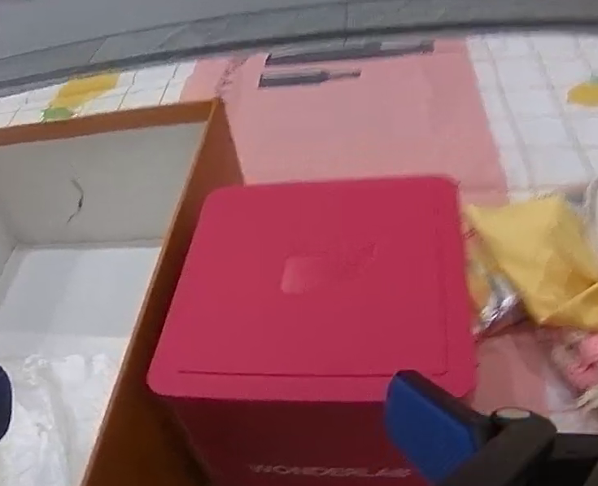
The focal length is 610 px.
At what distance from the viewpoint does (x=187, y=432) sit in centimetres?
22.8

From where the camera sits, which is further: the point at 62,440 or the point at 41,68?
the point at 41,68

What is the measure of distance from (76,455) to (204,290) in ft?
0.503

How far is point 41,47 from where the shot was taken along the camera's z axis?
6.058 feet

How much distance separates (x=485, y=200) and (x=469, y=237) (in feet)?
0.161

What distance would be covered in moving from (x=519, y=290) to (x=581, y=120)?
0.217 m

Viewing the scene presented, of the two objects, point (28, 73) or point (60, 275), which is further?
point (28, 73)

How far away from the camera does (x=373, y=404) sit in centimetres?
19.9

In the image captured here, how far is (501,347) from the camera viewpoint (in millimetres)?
340

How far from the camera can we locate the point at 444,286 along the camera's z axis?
8.77 inches

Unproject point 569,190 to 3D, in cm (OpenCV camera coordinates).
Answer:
(19.8, -3.6, 41.2)

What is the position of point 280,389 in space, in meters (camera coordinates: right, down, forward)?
(-0.006, 0.050, 0.205)

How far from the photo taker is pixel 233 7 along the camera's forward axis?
171.4cm

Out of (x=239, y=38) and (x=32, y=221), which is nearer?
(x=32, y=221)

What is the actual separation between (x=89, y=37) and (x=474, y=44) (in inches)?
62.07

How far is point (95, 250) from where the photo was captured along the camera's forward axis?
435 millimetres

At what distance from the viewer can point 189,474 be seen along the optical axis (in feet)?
0.899

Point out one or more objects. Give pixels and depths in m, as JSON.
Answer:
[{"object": "red box", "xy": [323, 323], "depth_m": 0.221}]
